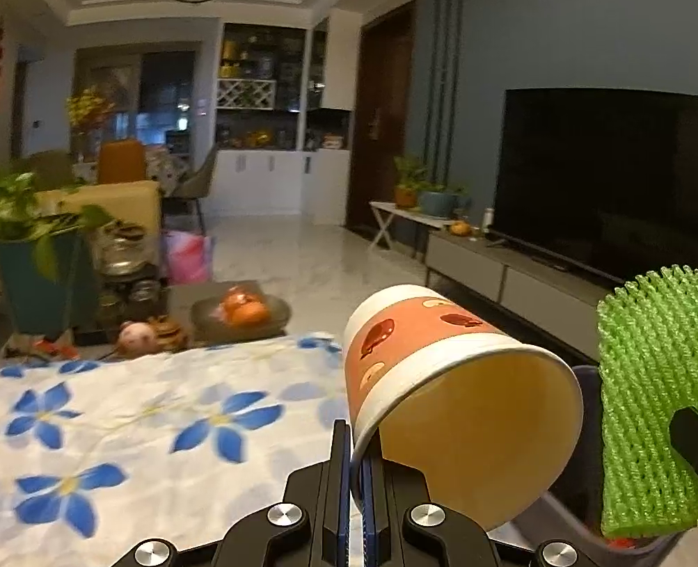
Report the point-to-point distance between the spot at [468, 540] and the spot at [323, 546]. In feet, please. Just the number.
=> 0.1
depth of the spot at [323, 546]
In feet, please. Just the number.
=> 0.2
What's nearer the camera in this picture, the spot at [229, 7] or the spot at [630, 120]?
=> spot at [630, 120]
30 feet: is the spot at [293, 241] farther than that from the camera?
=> no
